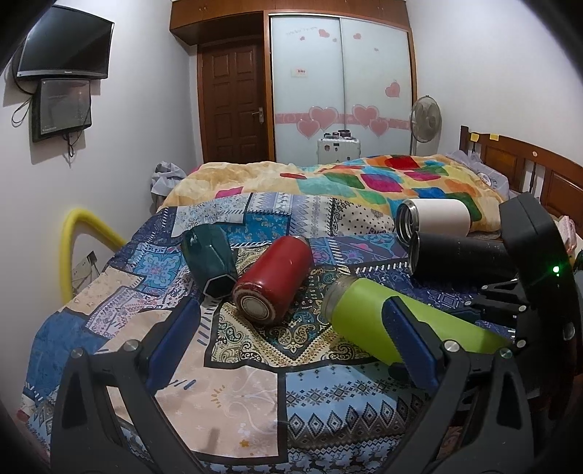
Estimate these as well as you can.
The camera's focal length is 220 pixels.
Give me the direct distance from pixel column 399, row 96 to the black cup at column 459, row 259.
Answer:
232.8 cm
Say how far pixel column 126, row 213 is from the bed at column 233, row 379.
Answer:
154.6 cm
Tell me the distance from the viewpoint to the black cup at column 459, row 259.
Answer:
23.3 cm
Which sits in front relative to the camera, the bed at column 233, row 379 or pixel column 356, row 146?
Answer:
the bed at column 233, row 379
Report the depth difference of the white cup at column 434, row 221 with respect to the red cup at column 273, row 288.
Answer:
10.1 cm
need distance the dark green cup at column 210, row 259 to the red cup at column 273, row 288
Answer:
9.9 cm
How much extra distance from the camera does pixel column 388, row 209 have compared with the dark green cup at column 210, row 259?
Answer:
39.0 cm
